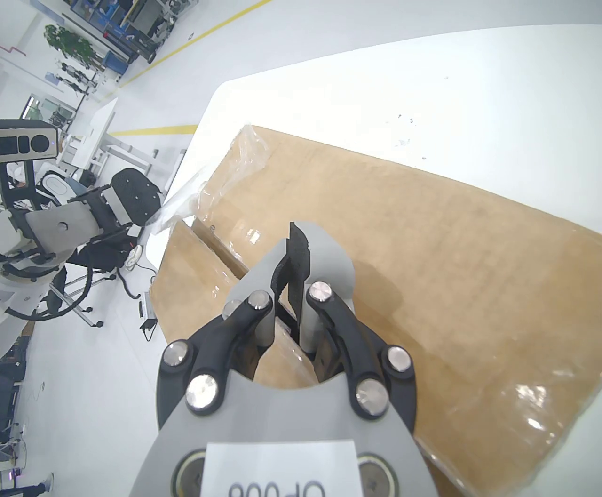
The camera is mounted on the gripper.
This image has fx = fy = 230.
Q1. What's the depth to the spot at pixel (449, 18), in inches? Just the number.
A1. 38.9

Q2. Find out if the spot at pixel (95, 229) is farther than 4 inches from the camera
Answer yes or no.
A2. yes

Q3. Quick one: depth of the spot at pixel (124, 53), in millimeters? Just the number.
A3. 4511

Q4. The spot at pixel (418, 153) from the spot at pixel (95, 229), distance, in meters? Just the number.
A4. 0.394

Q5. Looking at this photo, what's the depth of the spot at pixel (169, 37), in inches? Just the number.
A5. 148.4

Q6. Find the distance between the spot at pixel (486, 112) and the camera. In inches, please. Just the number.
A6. 10.2

